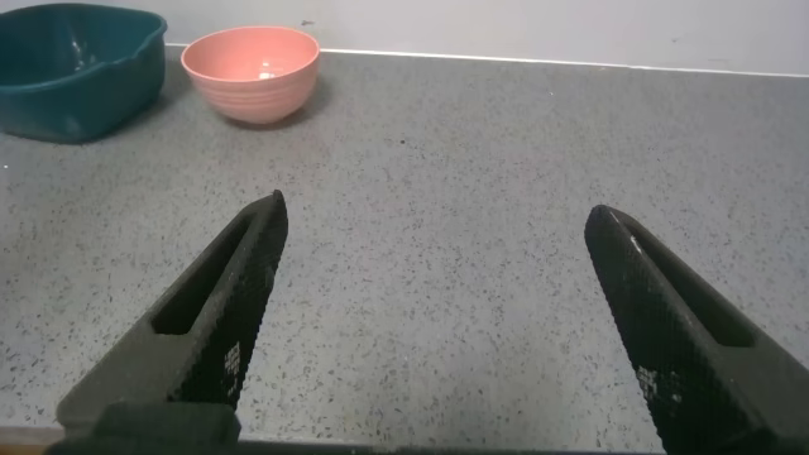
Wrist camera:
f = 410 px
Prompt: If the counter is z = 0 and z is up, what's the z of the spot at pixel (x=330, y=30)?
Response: 31 mm

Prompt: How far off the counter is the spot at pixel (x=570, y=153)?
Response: 0 mm

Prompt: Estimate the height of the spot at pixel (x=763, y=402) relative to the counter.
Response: 193 mm

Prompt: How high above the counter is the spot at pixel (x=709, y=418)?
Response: 184 mm

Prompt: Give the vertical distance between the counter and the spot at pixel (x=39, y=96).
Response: 67 mm

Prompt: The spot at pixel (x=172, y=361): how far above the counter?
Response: 192 mm

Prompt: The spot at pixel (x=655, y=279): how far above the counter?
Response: 188 mm

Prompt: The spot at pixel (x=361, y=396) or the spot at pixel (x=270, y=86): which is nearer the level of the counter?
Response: the spot at pixel (x=361, y=396)

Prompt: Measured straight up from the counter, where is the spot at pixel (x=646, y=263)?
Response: 187 mm

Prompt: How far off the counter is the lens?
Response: 256 mm

